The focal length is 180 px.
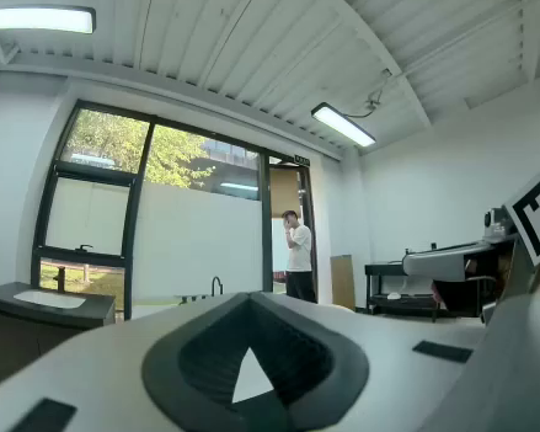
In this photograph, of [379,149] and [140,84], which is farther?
[379,149]

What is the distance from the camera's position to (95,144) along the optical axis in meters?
1.925

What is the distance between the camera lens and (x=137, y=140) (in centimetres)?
232.0

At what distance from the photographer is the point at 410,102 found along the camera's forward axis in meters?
2.705

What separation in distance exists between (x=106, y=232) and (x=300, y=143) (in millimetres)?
3886

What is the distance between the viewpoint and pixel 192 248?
2681 mm

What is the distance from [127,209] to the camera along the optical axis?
83.57 inches

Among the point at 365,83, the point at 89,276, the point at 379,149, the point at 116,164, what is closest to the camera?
the point at 89,276

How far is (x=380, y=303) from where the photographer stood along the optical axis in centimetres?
344.0

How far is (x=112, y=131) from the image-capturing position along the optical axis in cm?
208.9

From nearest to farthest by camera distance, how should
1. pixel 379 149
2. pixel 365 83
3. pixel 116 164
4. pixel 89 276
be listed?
1. pixel 89 276
2. pixel 116 164
3. pixel 365 83
4. pixel 379 149

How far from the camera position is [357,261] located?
14.091 ft

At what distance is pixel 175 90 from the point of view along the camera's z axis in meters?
2.194

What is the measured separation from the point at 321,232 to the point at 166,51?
4324mm

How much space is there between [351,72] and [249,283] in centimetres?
385.0

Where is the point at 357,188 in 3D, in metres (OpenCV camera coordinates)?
(2.184, -0.641, 4.418)

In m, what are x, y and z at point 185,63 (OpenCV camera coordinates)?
(-1.179, -2.168, 1.955)

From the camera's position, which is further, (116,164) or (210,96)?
(210,96)

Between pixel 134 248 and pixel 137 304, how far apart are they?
0.769 metres

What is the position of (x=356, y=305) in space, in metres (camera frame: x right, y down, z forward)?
(2.090, 2.189, 4.179)

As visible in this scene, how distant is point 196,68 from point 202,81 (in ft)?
0.845

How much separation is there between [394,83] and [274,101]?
2.086 m
